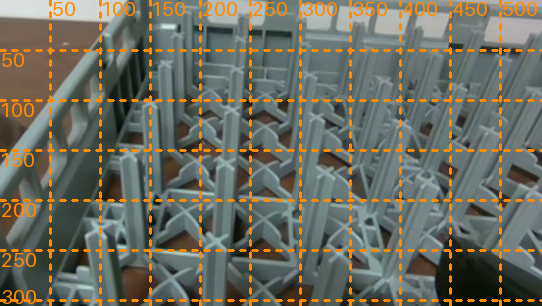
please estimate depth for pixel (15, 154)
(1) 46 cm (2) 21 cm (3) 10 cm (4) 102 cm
(2)
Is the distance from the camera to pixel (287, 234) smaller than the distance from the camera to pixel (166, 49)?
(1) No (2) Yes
(2)
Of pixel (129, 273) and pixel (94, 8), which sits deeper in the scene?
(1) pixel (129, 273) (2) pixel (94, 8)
(2)
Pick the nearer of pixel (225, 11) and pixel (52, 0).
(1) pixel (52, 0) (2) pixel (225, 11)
(2)
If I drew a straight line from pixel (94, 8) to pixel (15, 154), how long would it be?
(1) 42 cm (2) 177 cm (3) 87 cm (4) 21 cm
(1)
